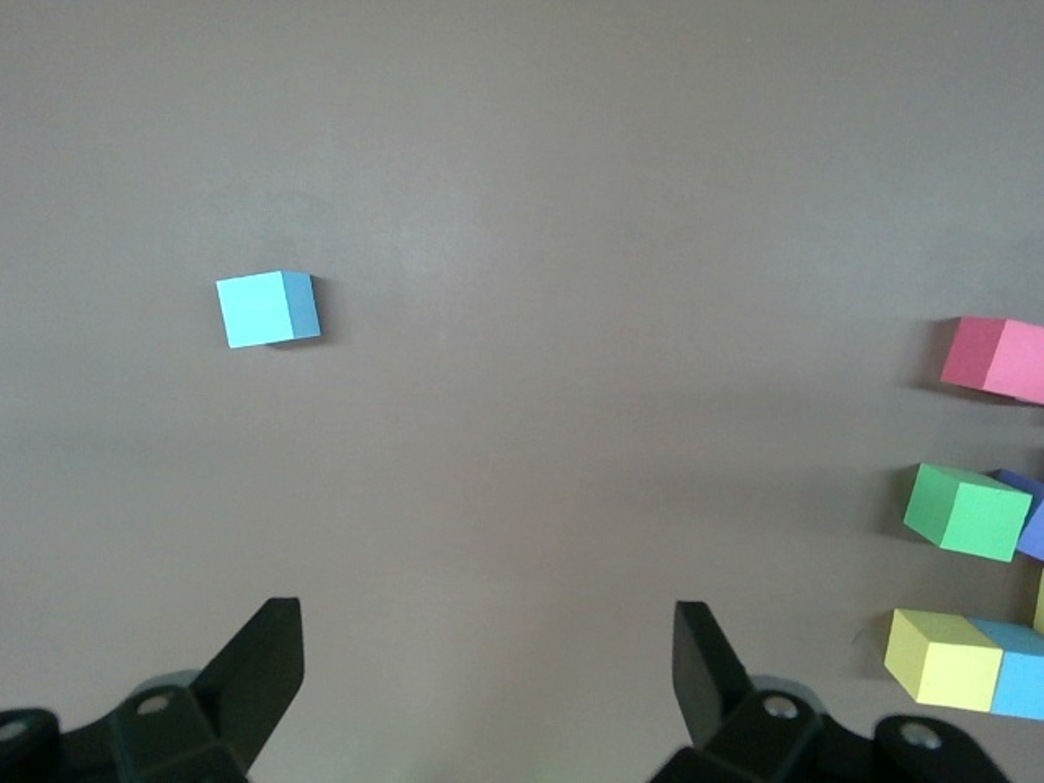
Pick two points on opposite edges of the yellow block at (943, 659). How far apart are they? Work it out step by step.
Physical span ≈ 8.2 cm
Edges: (937, 704), (950, 615)
Apparent span = √((950 − 937)² + (704 − 615)²) = 90 px
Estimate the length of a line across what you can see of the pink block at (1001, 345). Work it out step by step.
Physical span ≈ 5.9 cm
Edges: (992, 391), (1007, 320)
Apparent span = √((1007 − 992)² + (391 − 320)²) = 73 px
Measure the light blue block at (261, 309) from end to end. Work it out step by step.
Physical span ≈ 7.9 cm
Edges: (221, 316), (313, 300)
Apparent span = √((313 − 221)² + (316 − 300)²) = 93 px
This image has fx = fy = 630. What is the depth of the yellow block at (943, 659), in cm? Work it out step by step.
Depth = focal length × physical span ÷ apparent span = 630 × 8.2 ÷ 90 = 57.4 cm
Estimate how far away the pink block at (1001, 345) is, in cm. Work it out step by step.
Depth = focal length × physical span ÷ apparent span = 630 × 5.9 ÷ 73 = 50.9 cm
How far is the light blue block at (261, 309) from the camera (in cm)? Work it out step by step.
Depth = focal length × physical span ÷ apparent span = 630 × 7.9 ÷ 93 = 53.5 cm
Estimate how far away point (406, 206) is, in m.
0.577
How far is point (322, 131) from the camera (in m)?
0.572
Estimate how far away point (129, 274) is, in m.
0.606
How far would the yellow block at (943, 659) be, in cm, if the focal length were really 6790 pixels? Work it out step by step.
Depth = focal length × physical span ÷ apparent span = 6790 × 8.2 ÷ 90 = 618.6 cm
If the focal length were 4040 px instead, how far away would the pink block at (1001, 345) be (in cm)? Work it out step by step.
Depth = focal length × physical span ÷ apparent span = 4040 × 5.9 ÷ 73 = 326.5 cm
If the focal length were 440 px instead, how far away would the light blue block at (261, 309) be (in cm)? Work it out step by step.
Depth = focal length × physical span ÷ apparent span = 440 × 7.9 ÷ 93 = 37.4 cm
